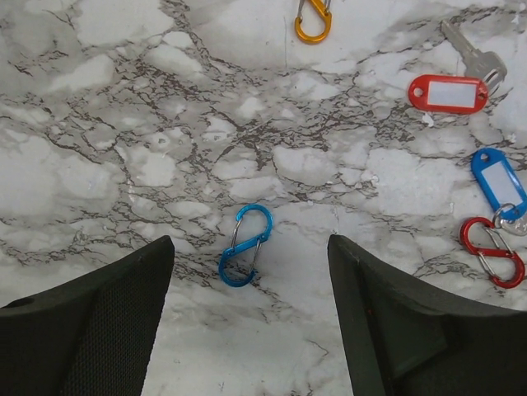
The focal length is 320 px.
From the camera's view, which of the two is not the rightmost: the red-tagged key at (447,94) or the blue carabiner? the blue carabiner
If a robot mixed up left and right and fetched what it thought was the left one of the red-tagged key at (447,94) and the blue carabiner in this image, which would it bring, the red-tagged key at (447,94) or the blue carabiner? the red-tagged key
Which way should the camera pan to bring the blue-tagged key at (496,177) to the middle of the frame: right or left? right
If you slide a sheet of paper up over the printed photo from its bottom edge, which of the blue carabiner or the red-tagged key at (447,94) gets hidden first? the blue carabiner
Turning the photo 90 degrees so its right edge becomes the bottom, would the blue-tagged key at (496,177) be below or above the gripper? below
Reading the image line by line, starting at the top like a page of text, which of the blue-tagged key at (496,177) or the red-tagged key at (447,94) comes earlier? the red-tagged key
